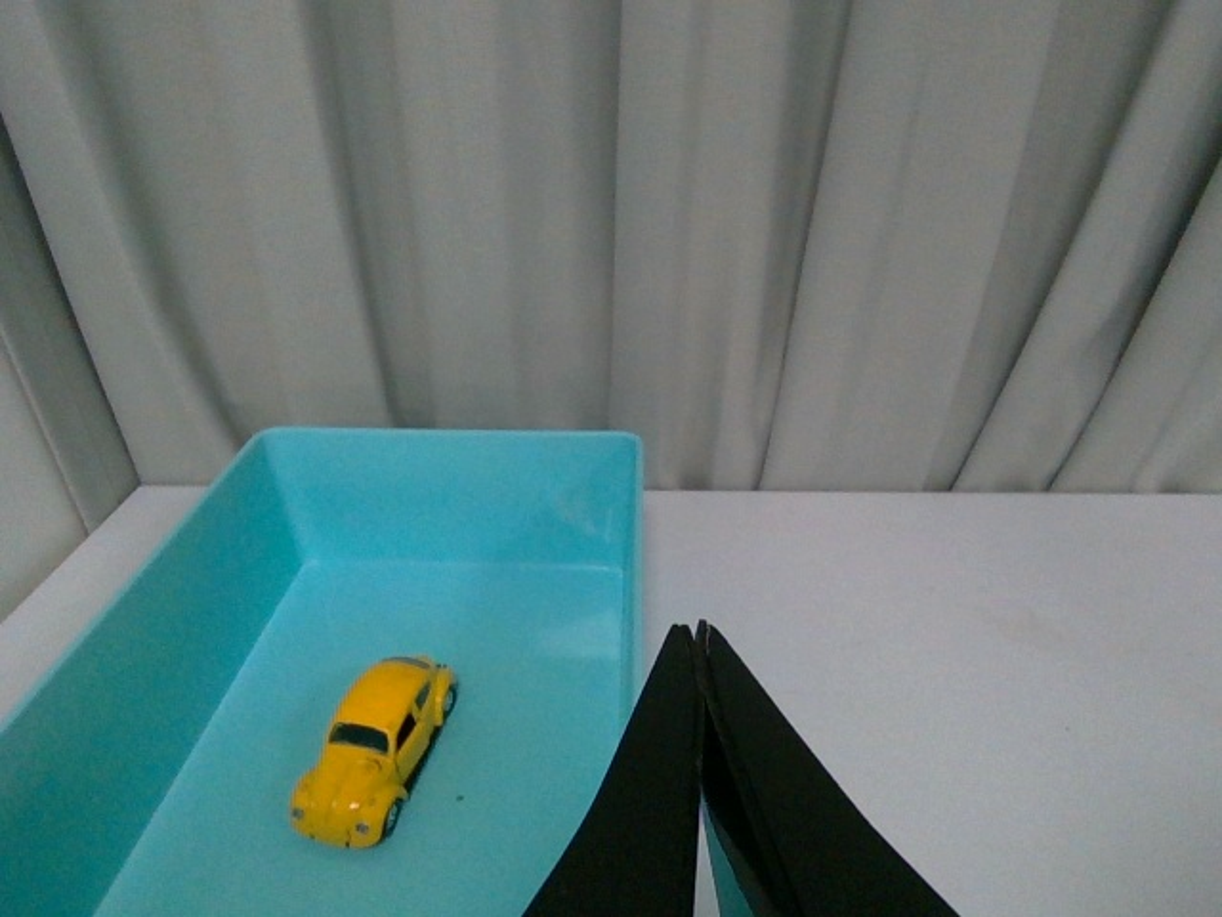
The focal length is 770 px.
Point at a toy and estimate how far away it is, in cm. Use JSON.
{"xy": [346, 803], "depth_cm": 34.0}
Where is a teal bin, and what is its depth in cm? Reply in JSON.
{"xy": [346, 549], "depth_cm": 52.9}
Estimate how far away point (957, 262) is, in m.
0.482
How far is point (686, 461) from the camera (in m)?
0.587
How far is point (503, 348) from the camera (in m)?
0.526
